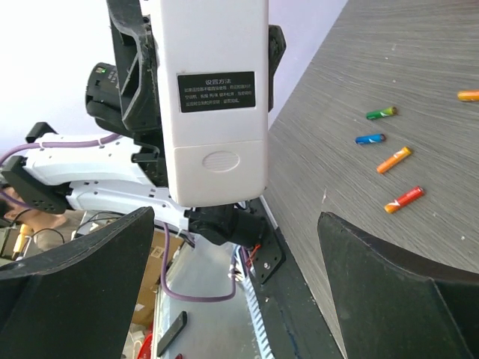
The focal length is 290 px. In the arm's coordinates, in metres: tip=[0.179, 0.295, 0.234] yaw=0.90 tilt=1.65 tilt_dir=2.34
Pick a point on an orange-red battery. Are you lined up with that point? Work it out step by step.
Orange-red battery: at (416, 192)
Spot straight below the gripper: (472, 316)
Gap right in the picture ≈ 0.020 m (as if seen from straight overhead; perspective puts the point's pixel left of the landing spot)
Gap up in the picture ≈ 0.117 m
Picture right, in the arm's axes = (cos(yaw), sin(yaw)) = (cos(0.90), sin(0.90)) = (0.622, 0.783)
Picture up, in the arm's axes = (-sin(yaw), cos(yaw)) = (-0.783, 0.622)
Move = gap right * picture right + gap up * picture up = 0.020 * (0.622, 0.783) + 0.117 * (-0.783, 0.622) = (-0.079, 0.088) m
Goal = tip + move = (0.179, 0.295) + (-0.079, 0.088) = (0.100, 0.383) m
Distance to move = sqrt((-0.079)^2 + 0.088^2) = 0.118 m
Lined up (within 0.02 m)? 0.118 >= 0.02, so no
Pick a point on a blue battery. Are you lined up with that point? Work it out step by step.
Blue battery: at (373, 138)
Spot straight below the gripper: (472, 316)
Gap right in the picture ≈ 0.012 m (as if seen from straight overhead; perspective puts the point's pixel left of the landing spot)
Gap up in the picture ≈ 0.221 m
Picture right, in the arm's axes = (cos(yaw), sin(yaw)) = (cos(0.90), sin(0.90)) = (0.622, 0.783)
Picture up, in the arm's axes = (-sin(yaw), cos(yaw)) = (-0.783, 0.622)
Move = gap right * picture right + gap up * picture up = 0.012 * (0.622, 0.783) + 0.221 * (-0.783, 0.622) = (-0.166, 0.147) m
Goal = tip + move = (0.179, 0.295) + (-0.166, 0.147) = (0.013, 0.442) m
Distance to move = sqrt((-0.166)^2 + 0.147^2) = 0.222 m
Lined up (within 0.02 m)? 0.222 >= 0.02, so no
